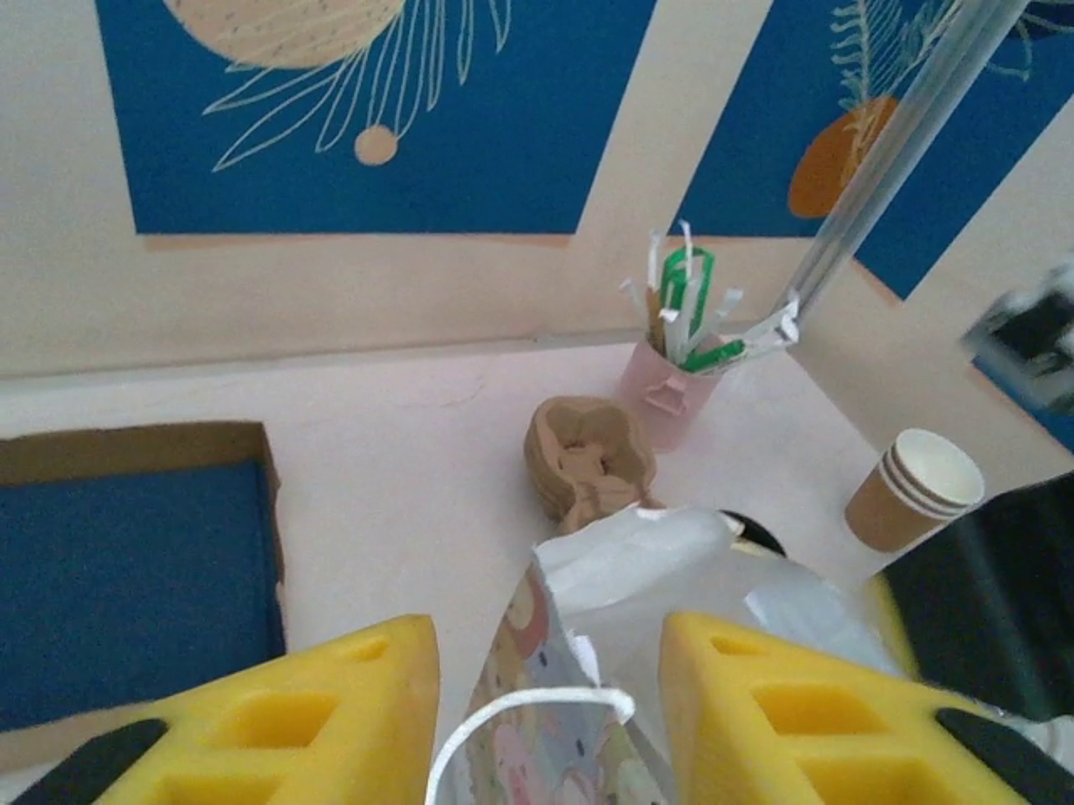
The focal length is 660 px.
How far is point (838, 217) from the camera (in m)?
0.867
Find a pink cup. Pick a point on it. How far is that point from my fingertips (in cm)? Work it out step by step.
Where the fingertips would meet: pixel (548, 647), depth ≈ 9.4 cm
Pink cup: pixel (665, 394), depth ≈ 64.1 cm
Forward = object depth - fingertip depth = 64.1 - 9.4 = 54.7 cm
Right of the fingertips ≈ 12.2 cm
Down from the fingertips ≈ -4.1 cm
Total distance = sqrt(forward^2 + right^2 + down^2) = sqrt(54.7^2 + 12.2^2 + (-4.1)^2) = 56.2 cm
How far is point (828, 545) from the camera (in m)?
0.673
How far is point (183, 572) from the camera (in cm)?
47.4
